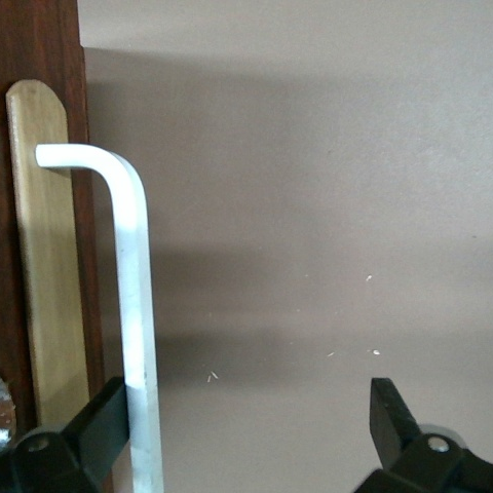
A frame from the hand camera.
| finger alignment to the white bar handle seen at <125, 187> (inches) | left by 1.6 / up by 3.4 |
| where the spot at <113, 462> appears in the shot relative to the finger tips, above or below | below |
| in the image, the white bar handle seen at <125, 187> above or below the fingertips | above |
